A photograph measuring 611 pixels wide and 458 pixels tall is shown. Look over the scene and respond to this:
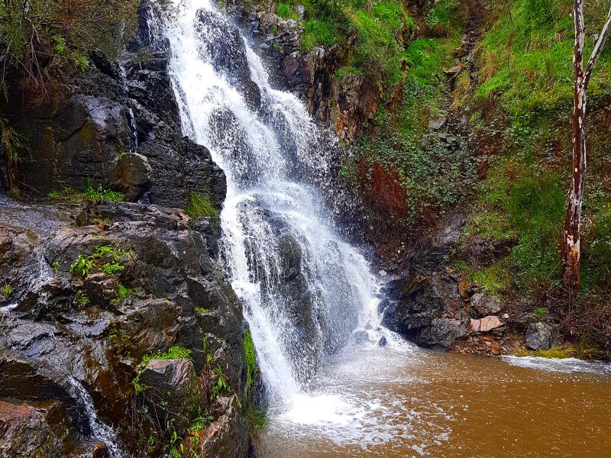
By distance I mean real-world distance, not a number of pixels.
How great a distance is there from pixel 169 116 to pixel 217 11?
24.7ft

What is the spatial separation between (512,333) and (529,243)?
2563mm

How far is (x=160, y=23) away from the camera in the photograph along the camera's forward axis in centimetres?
1185

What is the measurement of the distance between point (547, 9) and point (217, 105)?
12.8m

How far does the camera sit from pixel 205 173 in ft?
27.3

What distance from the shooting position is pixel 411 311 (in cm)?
1060

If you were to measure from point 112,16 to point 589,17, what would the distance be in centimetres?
1443

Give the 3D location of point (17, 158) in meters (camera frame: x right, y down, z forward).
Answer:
(-4.36, -1.07, 6.18)

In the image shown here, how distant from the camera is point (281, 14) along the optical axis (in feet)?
49.6

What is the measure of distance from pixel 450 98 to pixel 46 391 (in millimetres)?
15817

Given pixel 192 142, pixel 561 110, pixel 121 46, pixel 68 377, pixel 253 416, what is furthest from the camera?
pixel 561 110

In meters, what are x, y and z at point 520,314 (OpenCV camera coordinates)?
(5.08, 2.01, 9.64)

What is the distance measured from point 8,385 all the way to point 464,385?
22.8ft

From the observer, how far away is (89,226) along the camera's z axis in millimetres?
5109

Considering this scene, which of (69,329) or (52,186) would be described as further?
(52,186)

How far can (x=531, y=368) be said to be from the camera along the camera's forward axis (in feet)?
26.9

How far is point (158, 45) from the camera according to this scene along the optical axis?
37.7 feet

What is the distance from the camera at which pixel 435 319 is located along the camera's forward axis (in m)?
10.1

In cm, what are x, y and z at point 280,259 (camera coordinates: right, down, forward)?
(-52, 65, 856)

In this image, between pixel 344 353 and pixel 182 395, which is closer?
pixel 182 395

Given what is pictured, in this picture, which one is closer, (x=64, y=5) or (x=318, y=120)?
(x=64, y=5)

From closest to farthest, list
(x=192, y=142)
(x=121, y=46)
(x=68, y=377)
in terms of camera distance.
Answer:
(x=68, y=377)
(x=192, y=142)
(x=121, y=46)

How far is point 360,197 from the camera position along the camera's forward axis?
44.1 feet
